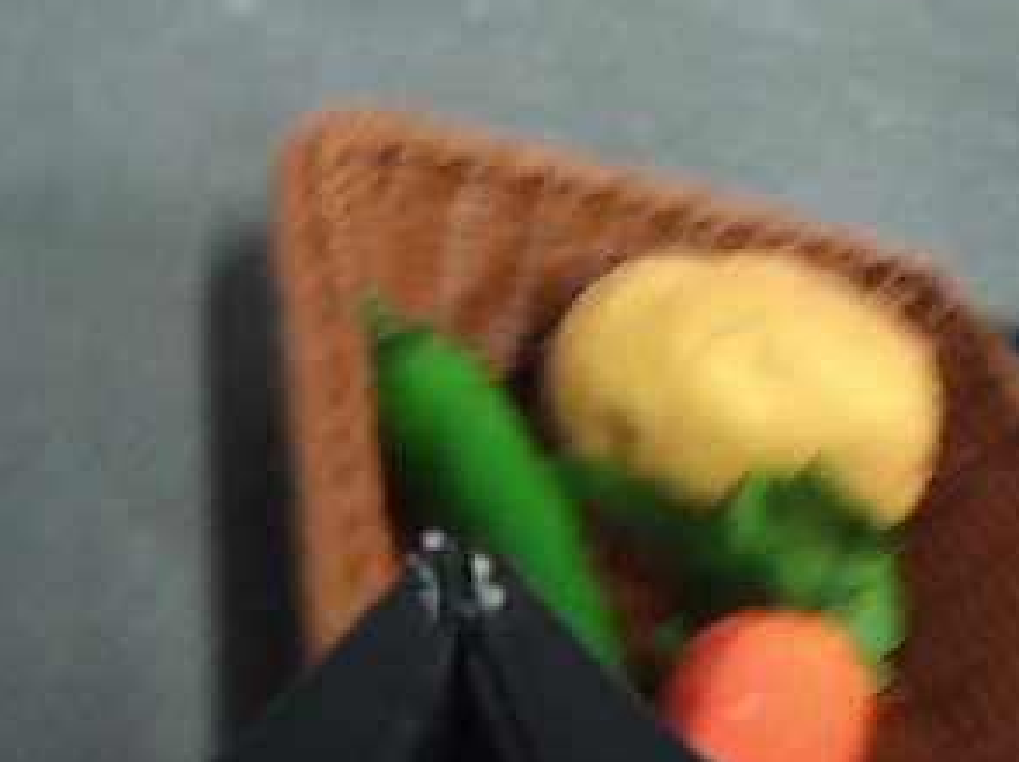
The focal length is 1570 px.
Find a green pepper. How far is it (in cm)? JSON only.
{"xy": [469, 469], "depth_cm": 32.0}
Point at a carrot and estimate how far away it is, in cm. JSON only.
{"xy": [767, 694], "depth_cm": 28.9}
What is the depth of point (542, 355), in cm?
39.5
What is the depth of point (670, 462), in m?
0.346
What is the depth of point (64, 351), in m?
0.361
